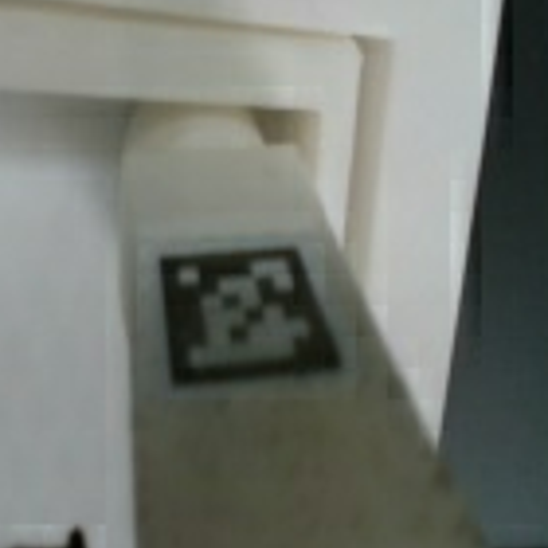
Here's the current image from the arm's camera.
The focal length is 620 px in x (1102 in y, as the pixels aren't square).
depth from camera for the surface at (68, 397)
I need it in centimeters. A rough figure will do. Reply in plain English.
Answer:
The depth of the surface at (68, 397) is 14 cm.
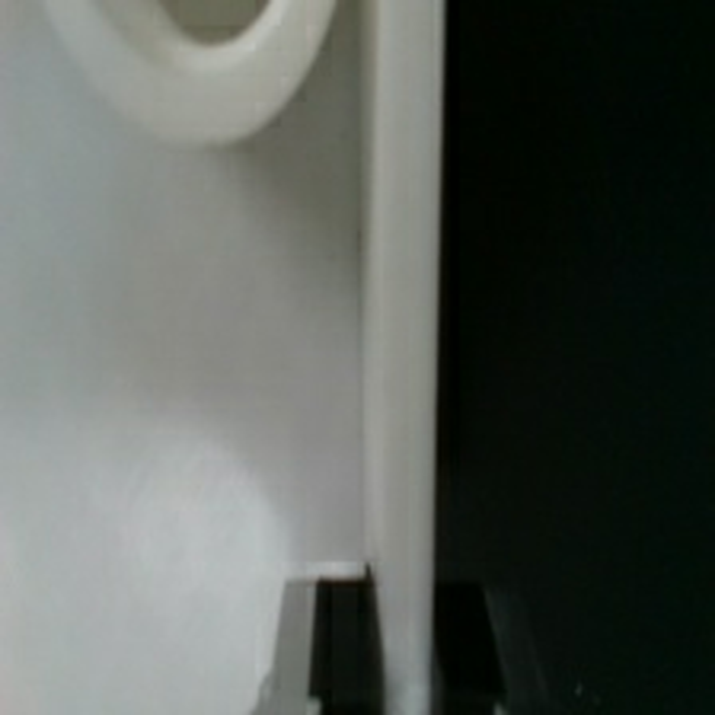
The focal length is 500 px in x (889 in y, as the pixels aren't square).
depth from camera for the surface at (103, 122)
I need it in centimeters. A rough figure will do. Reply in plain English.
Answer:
The depth of the surface at (103, 122) is 7 cm.
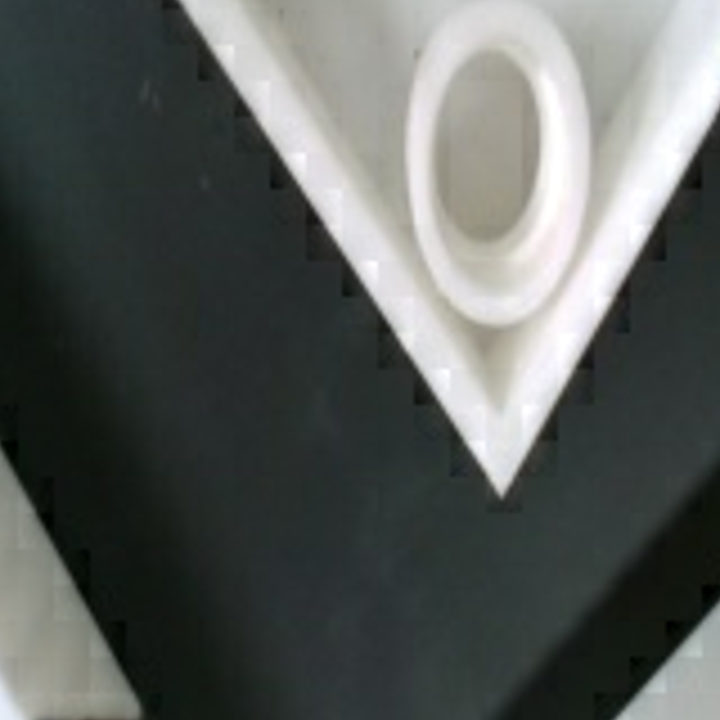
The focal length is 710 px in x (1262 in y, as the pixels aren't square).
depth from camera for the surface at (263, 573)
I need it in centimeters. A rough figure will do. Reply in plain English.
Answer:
The depth of the surface at (263, 573) is 17 cm.
